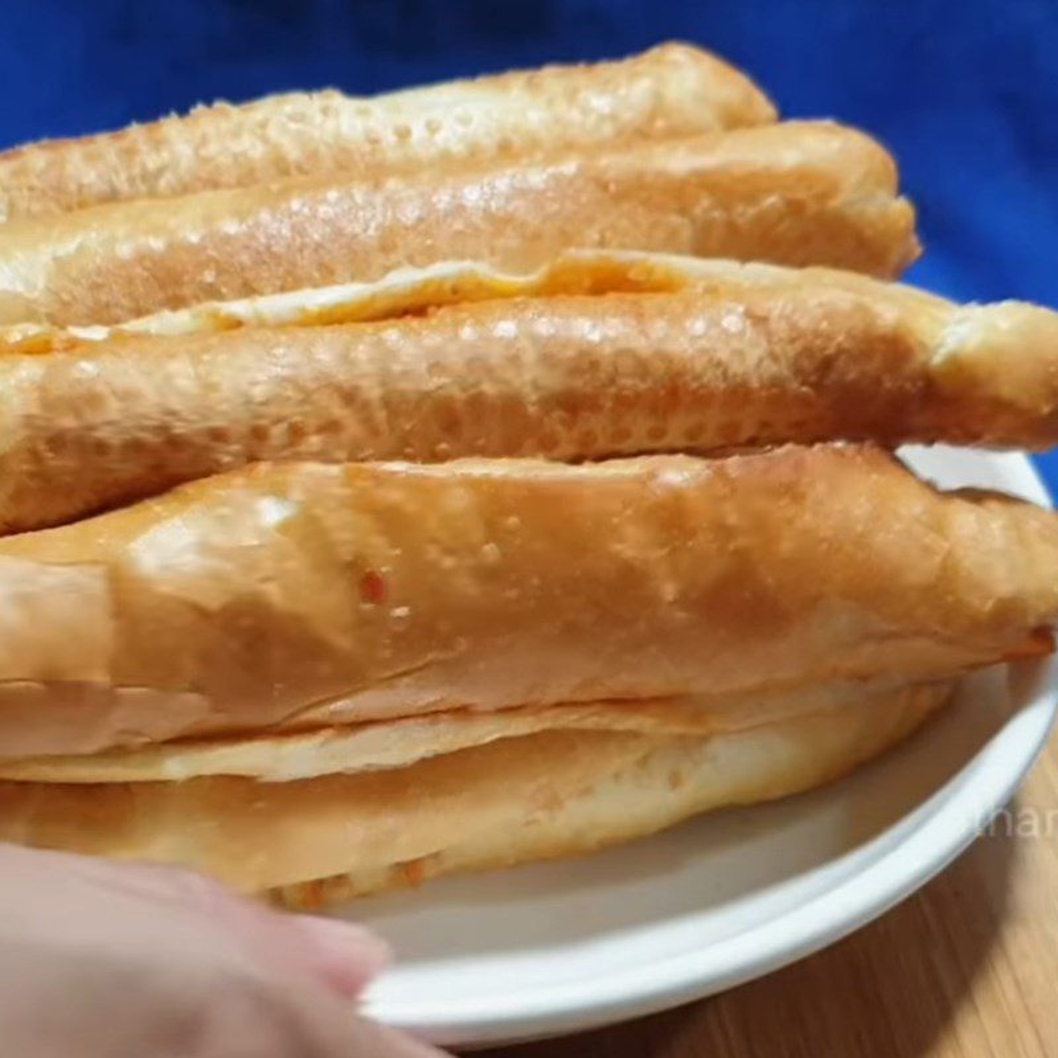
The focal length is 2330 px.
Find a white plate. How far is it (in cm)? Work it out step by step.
Location: (714, 872)
Edges: (397, 1025), (1053, 697)
Size in the image = √((1053 - 397)² + (1025 - 697)²) = 733 px
Physical size ≈ 14.5 cm
Depth = focal length · physical size / size in the image = 2330 · 14.5 / 733 = 46.1 cm
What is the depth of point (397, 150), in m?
0.526
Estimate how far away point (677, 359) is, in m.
0.460
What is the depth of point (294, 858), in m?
0.448
